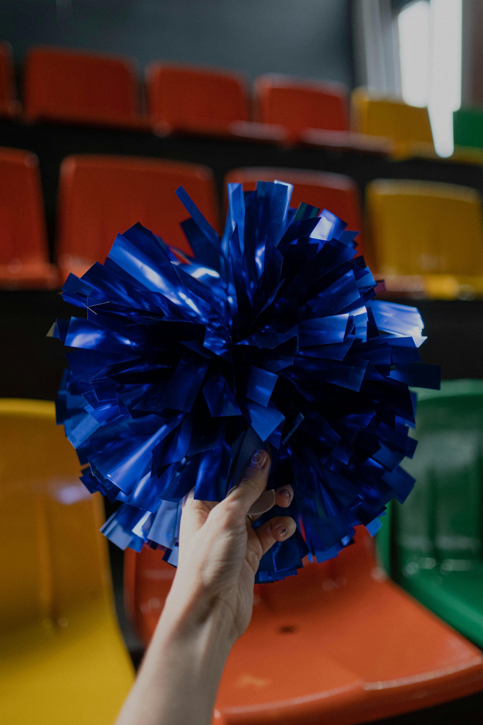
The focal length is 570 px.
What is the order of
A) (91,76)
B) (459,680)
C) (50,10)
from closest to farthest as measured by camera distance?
(459,680) < (91,76) < (50,10)

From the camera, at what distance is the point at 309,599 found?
0.79 metres

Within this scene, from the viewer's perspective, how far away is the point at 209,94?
7.74ft

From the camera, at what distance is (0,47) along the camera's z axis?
7.13 ft

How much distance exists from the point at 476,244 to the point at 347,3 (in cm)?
279

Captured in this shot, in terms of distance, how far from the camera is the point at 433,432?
0.85 metres

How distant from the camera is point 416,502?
843 millimetres

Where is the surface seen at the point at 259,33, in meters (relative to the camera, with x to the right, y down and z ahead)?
(0.11, -1.99, 3.46)

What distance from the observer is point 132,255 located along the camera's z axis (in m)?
0.31

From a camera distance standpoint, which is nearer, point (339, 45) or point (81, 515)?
point (81, 515)

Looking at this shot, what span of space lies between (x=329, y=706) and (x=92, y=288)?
49cm

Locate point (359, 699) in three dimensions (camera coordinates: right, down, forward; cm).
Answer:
(12, 34, 58)

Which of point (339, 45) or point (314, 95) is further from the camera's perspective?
point (339, 45)

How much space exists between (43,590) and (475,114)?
255 cm

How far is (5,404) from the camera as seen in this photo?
2.27 ft

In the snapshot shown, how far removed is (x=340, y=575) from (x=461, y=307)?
0.54 metres

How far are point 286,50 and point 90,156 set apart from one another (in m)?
2.65

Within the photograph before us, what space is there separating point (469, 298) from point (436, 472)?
1.31ft

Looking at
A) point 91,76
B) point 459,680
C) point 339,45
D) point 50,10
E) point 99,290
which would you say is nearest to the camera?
point 99,290

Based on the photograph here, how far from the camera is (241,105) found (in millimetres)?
2412

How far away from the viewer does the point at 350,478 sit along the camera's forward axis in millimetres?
321

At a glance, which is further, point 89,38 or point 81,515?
point 89,38

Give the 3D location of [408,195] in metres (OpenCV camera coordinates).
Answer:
(0.48, -0.48, 1.65)
